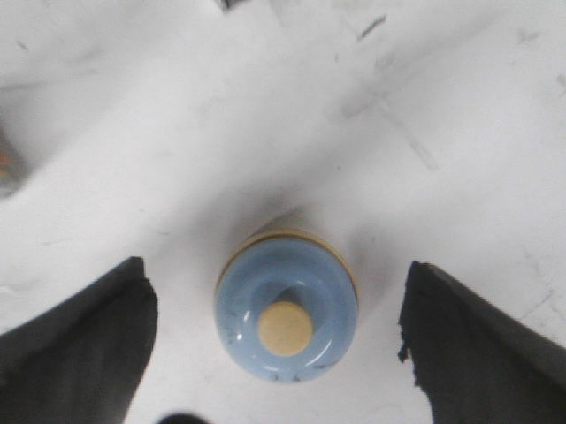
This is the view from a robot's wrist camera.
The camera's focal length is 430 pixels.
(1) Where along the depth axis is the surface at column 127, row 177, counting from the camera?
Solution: approx. 191mm
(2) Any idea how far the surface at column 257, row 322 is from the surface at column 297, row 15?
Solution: approx. 128mm
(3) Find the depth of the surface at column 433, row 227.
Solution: approx. 193mm
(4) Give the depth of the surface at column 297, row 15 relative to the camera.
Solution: approx. 188mm
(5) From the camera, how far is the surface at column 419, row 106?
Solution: approx. 191mm
